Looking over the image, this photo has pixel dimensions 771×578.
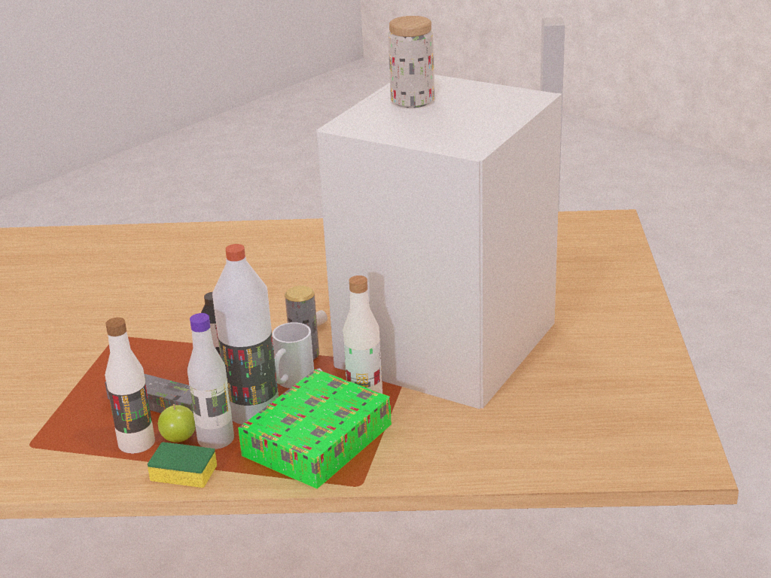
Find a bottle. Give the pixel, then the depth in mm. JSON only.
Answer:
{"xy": [362, 339], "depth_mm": 1989}

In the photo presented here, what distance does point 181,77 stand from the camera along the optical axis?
508.1 cm

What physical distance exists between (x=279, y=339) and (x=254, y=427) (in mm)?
242

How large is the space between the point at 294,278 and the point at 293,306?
0.337 m

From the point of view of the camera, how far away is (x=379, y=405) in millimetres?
1961

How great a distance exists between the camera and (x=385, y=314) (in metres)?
2.048

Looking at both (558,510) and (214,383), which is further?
(558,510)

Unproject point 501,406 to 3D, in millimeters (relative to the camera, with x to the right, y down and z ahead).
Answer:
(196, 198, 2042)

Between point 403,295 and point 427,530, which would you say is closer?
point 403,295

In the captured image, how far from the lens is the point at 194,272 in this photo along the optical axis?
8.201 feet

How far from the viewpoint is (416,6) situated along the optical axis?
216.46 inches

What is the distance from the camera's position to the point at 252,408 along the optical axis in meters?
2.008

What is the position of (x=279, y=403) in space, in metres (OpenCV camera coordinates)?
(-0.172, 0.187, 1.976)

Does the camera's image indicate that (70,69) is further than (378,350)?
Yes

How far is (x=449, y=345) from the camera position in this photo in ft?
6.585

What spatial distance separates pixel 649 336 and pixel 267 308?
721mm

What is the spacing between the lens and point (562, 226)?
2607mm

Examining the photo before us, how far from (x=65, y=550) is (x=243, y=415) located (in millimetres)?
1086
